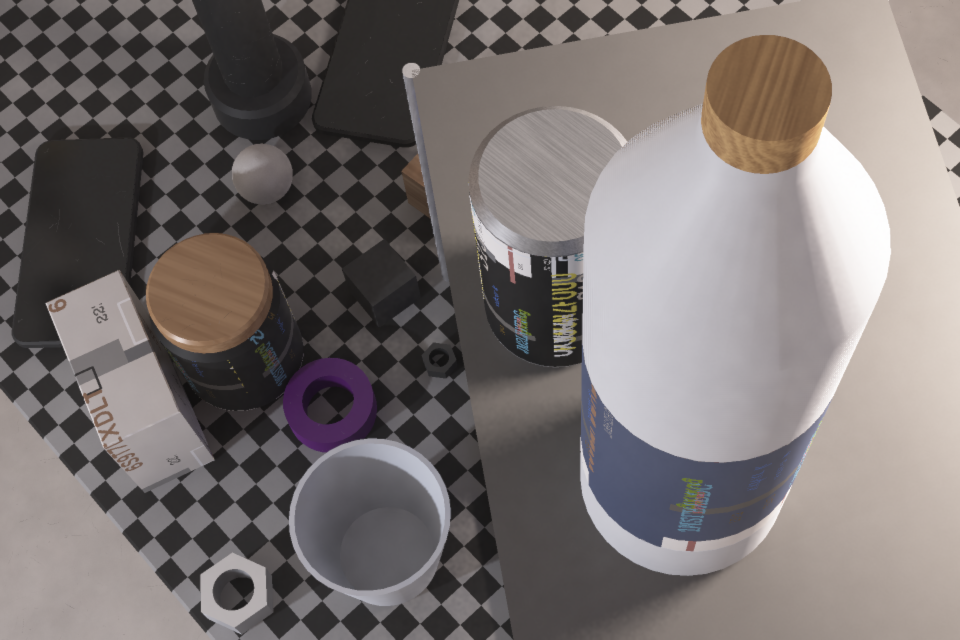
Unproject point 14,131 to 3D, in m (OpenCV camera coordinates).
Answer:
(-0.322, -0.130, 1.010)

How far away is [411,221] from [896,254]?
1.239 ft

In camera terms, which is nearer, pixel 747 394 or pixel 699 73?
pixel 747 394

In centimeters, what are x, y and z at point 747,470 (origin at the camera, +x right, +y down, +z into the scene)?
(8.9, 5.0, 48.8)

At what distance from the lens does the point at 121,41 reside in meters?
1.035

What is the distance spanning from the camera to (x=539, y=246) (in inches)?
21.67

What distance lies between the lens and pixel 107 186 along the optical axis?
97.9cm

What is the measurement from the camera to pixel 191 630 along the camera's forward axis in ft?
5.117

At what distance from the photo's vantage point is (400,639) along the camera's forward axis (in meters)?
0.854

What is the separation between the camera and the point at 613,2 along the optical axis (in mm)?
1024

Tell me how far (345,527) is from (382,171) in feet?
0.814

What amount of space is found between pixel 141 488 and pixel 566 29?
42.5 centimetres

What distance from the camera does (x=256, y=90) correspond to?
962mm

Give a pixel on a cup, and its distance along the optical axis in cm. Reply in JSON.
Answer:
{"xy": [371, 521], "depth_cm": 88.0}

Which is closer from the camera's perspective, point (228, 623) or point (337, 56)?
point (228, 623)

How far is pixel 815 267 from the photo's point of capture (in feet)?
1.271

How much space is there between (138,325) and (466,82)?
0.849 ft

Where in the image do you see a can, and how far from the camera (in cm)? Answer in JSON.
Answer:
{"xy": [537, 226], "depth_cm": 55.2}
